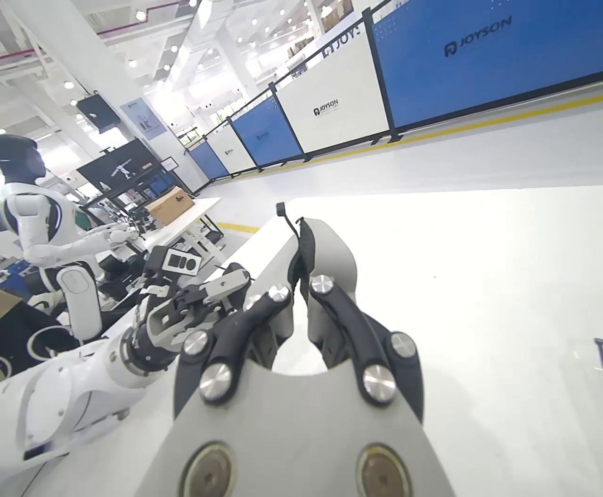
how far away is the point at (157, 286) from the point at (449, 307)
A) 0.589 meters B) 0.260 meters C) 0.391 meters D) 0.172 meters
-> C
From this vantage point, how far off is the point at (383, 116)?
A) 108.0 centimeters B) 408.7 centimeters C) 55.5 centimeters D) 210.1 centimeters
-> D
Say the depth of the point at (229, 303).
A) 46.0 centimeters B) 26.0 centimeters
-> B
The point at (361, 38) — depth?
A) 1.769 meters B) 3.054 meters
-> A
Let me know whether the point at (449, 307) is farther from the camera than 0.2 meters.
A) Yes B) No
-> A
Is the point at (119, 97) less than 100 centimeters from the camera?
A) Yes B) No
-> B
